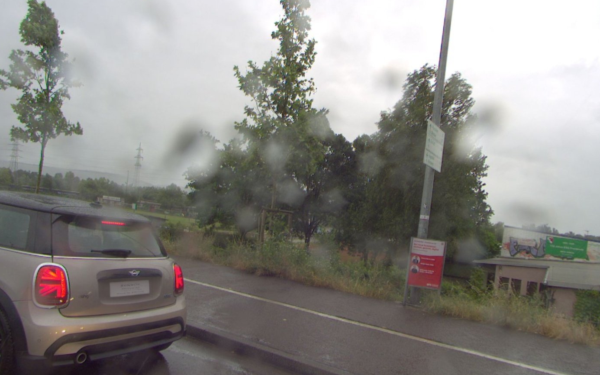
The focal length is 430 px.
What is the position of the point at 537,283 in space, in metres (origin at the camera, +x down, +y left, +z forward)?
(7.38, -18.98, 33.88)

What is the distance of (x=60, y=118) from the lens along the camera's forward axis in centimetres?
1664

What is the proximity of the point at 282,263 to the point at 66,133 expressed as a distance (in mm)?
12012

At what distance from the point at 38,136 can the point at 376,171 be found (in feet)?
73.7

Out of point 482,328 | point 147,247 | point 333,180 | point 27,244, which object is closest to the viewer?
point 27,244

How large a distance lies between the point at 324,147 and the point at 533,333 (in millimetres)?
6139

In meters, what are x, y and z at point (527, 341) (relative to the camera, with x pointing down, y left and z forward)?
(2.23, -3.45, 6.33)

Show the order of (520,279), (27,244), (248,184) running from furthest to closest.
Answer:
(248,184)
(520,279)
(27,244)

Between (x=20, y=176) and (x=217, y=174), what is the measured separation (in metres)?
22.9

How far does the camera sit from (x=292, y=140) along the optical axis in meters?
12.1

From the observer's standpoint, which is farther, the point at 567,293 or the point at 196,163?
the point at 196,163

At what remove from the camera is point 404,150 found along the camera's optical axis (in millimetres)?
32373

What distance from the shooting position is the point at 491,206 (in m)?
50.7

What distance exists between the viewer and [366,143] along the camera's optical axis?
33.7 m

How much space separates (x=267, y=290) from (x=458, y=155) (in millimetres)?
28702

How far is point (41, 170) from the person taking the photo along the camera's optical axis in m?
17.2

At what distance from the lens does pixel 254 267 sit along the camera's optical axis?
9519mm

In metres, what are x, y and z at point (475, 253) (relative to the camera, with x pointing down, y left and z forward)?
(7.23, -20.02, 48.49)

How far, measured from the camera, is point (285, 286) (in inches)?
334

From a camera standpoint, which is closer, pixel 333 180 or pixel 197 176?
pixel 333 180

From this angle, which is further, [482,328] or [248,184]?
[248,184]

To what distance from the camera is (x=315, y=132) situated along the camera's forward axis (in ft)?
35.2

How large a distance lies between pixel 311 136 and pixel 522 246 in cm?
4848
